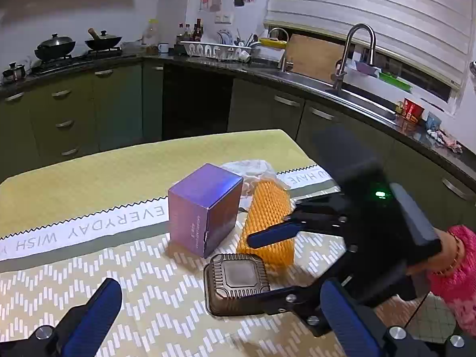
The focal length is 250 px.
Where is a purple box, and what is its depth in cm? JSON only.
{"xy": [203, 203], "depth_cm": 24.5}
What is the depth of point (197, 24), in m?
1.54
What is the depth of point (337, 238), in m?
0.33
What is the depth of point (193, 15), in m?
1.57
